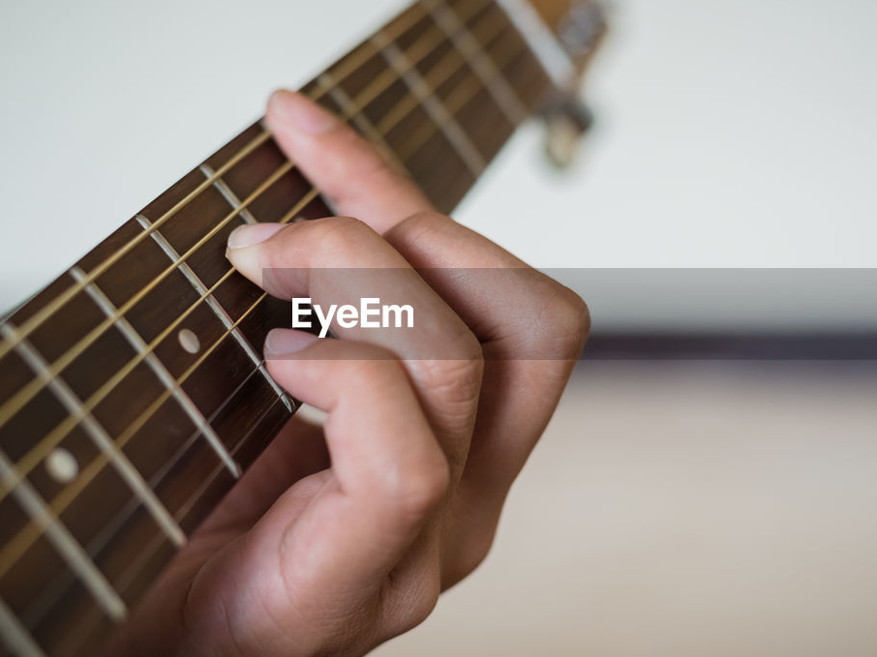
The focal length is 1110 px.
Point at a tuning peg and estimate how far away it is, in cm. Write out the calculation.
Position in the image: (566, 130)
Edge pixels: (557, 166), (575, 95)
Size in pixels = sqrt((575 - 557)^2 + (166 - 95)^2) = 73 px
Physical size ≈ 2.1 cm
Depth = focal length * physical size / size in pixels = 1110 * 2.1 / 73 = 31.9 cm
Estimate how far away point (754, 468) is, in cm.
41.8
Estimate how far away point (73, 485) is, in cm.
14.8
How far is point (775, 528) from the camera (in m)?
0.392
